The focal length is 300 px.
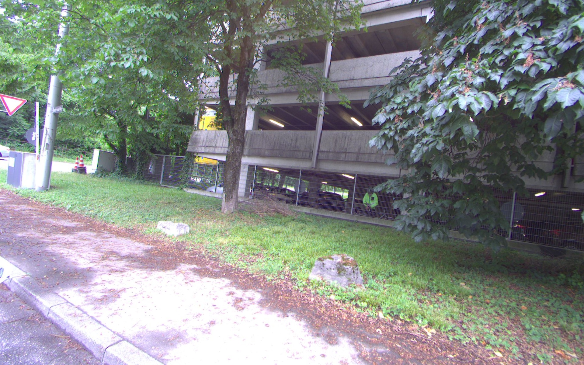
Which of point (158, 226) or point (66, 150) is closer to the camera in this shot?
point (158, 226)

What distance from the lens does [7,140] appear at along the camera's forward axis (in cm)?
3187

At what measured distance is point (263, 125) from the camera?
20.8 m

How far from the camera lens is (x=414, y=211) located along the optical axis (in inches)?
192

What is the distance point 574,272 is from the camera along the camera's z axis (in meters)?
5.64

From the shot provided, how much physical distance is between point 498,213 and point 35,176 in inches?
538

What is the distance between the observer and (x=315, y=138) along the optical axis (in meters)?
12.5

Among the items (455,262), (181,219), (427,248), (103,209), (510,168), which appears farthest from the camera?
(103,209)

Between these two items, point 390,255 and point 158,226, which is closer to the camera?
point 390,255

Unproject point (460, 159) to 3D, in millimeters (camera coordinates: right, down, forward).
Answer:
(2856, -507, 5129)

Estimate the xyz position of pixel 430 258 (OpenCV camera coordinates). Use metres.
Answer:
(2.70, 1.28, 5.88)

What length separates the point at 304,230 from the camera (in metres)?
7.56

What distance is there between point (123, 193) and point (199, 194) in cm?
469

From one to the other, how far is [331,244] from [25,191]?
10.3 m

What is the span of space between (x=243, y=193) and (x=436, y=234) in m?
11.0

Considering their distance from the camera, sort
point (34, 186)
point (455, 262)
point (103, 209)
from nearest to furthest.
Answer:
point (455, 262) < point (103, 209) < point (34, 186)

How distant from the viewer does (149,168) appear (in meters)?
22.4

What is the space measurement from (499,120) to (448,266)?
3.25 metres

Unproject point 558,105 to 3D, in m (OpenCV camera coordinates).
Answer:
(1.87, -0.58, 2.12)

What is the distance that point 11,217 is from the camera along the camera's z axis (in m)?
6.39

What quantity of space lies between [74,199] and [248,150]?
719cm

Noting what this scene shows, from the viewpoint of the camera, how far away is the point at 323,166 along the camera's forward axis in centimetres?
1255

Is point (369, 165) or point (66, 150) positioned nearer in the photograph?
point (369, 165)
